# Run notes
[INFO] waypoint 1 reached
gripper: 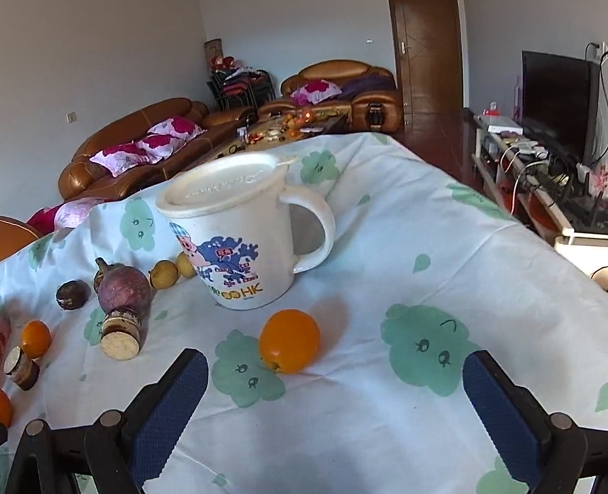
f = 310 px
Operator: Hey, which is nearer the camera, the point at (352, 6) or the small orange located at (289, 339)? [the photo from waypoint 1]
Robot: small orange located at (289, 339)
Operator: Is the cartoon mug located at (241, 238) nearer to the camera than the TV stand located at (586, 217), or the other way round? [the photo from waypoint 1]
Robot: cartoon mug
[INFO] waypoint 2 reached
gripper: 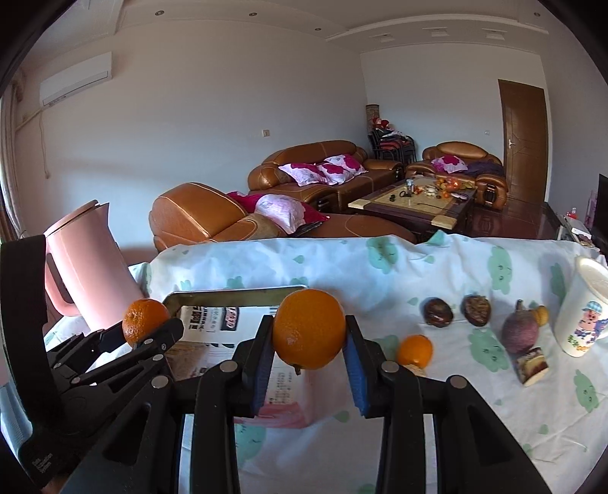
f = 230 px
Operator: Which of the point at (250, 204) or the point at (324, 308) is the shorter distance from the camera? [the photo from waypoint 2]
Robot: point at (324, 308)
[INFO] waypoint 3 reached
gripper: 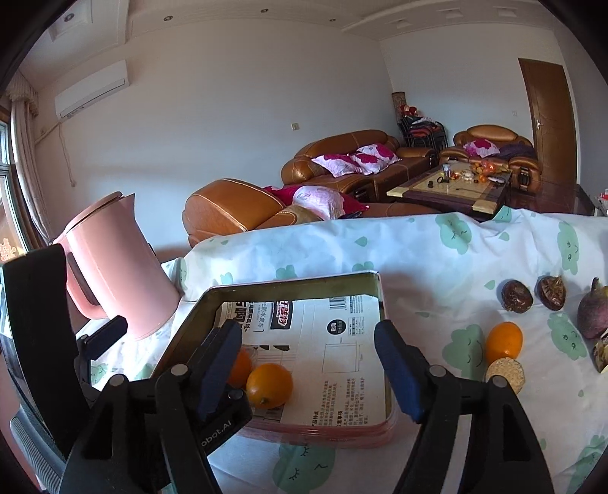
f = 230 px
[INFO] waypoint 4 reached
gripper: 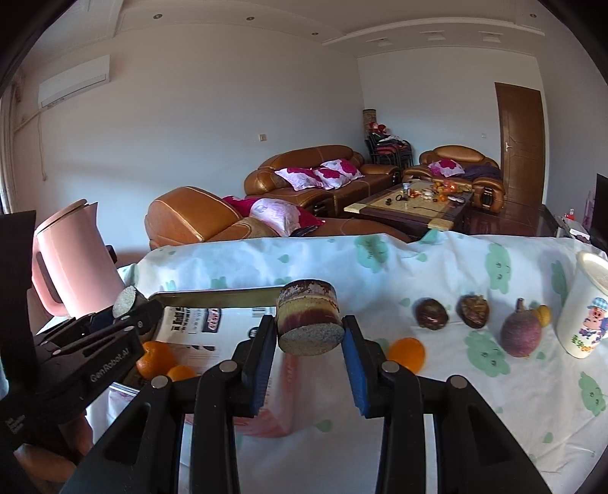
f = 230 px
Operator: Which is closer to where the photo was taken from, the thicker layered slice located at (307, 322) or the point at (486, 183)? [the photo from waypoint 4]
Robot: thicker layered slice located at (307, 322)
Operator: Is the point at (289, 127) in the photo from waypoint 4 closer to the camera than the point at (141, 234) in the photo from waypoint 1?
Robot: no
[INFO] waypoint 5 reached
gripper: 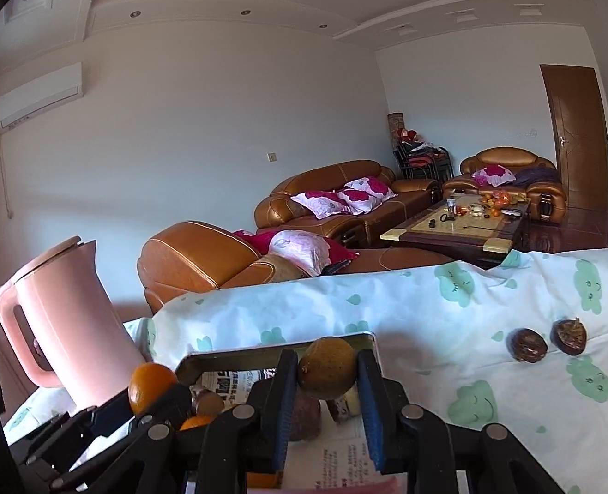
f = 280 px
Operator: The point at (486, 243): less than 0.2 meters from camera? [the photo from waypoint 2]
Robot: no
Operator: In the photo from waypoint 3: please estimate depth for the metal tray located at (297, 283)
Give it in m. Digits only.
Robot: 0.24
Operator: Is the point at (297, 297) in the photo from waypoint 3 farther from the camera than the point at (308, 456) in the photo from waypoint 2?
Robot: yes
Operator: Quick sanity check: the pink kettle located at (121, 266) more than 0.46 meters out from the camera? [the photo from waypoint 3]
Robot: no
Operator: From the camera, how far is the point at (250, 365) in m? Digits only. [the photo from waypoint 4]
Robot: 0.08
